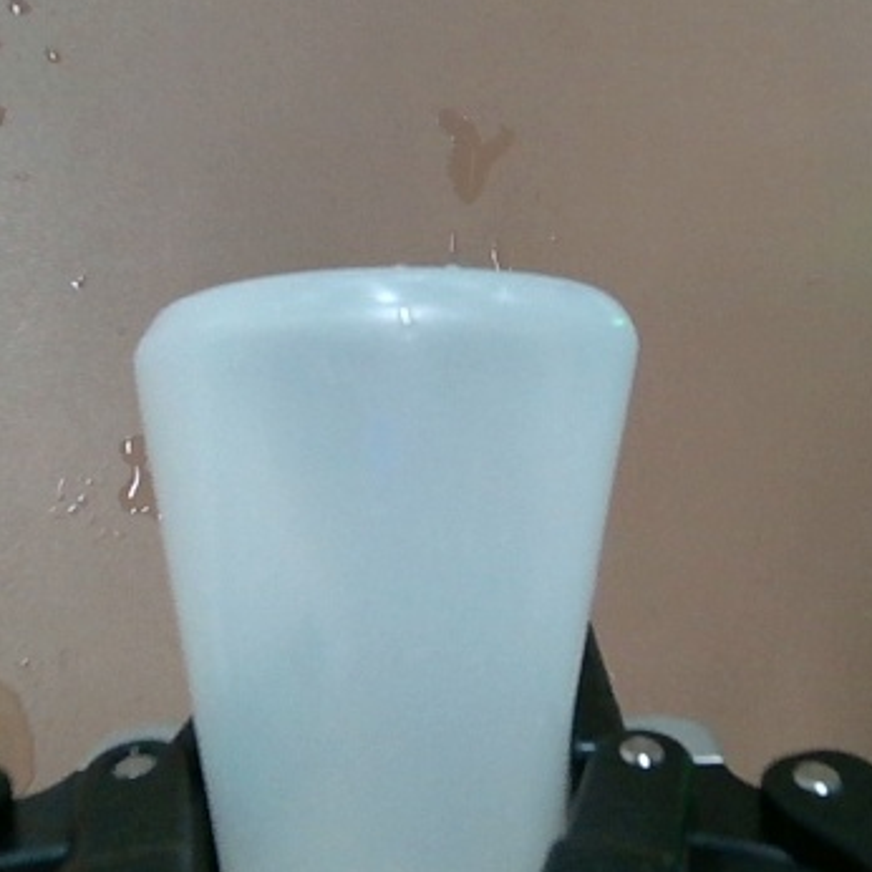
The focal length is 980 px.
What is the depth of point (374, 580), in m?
0.104
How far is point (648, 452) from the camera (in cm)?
38.5
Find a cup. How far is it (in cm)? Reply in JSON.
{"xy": [384, 444], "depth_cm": 10.5}
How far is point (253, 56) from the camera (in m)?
0.366
